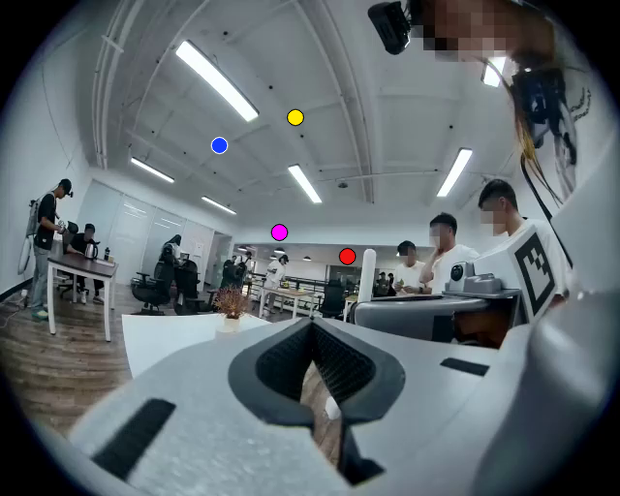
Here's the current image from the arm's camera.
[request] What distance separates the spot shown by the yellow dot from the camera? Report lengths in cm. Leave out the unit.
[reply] 204
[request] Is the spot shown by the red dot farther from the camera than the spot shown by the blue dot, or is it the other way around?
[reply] spot shown by the red dot
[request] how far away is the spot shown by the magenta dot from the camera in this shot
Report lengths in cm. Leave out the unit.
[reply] 489
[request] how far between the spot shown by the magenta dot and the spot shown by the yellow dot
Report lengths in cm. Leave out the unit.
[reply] 345
